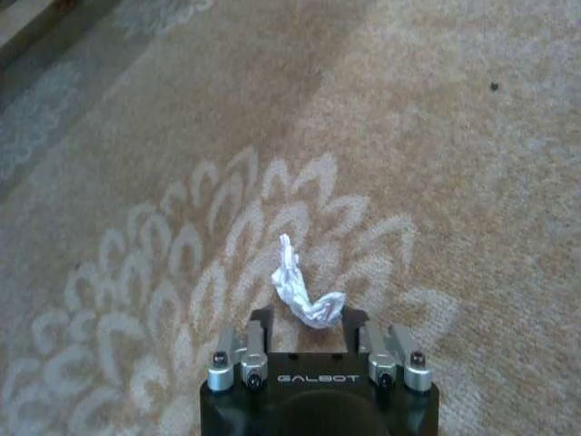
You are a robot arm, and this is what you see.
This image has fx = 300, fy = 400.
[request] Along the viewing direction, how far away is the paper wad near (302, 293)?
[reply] 23.3cm
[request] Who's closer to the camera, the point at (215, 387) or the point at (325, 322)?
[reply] the point at (215, 387)
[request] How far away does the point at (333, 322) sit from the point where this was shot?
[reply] 22.3cm
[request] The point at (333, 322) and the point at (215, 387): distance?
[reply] 10.7cm
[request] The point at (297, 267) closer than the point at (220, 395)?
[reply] no
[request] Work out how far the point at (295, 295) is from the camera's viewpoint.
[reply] 23.1cm
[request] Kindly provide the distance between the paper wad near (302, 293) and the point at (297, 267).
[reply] 2.0cm
